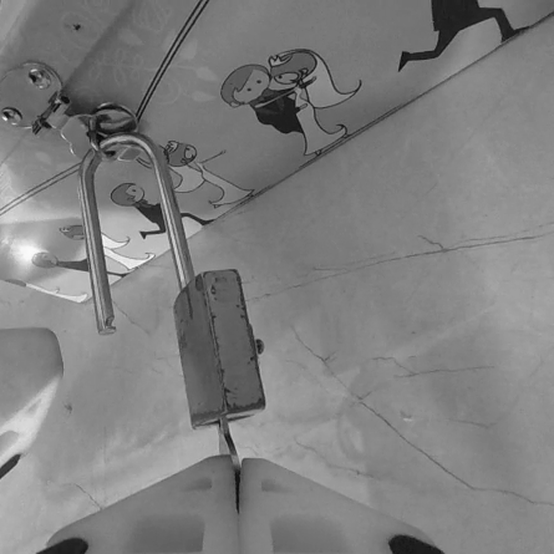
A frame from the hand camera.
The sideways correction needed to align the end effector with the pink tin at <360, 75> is 3.1 cm to the right.
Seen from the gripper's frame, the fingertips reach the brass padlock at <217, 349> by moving 0.4 cm to the left, 2.7 cm up and 0.6 cm forward.
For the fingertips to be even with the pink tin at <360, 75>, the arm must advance 6.6 cm.
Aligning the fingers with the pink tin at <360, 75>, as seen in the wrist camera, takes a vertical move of 6.9 cm up.
